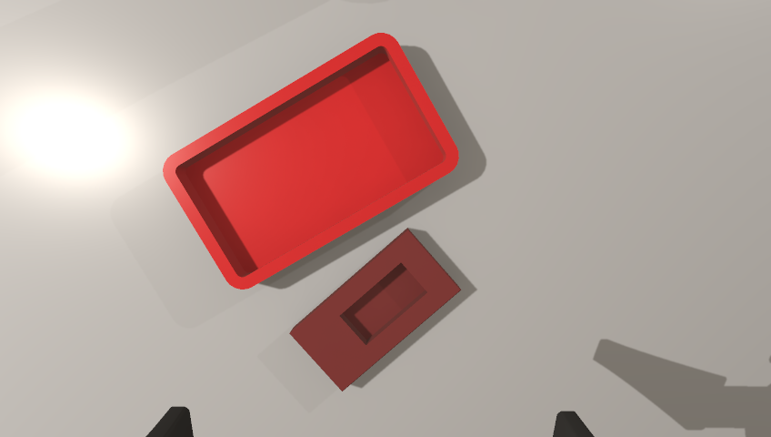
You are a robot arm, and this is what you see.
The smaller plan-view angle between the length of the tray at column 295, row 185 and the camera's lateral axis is 30°.
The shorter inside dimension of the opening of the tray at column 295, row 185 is 77 millimetres.
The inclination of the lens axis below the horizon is 86°.
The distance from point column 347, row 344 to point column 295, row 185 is 105 millimetres.
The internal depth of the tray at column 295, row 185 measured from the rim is 14 millimetres.
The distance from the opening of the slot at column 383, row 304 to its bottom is 9 millimetres.
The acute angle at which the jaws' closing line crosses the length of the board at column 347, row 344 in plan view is 42°.
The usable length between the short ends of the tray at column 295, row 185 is 145 millimetres.
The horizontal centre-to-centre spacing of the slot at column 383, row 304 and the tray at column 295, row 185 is 97 millimetres.
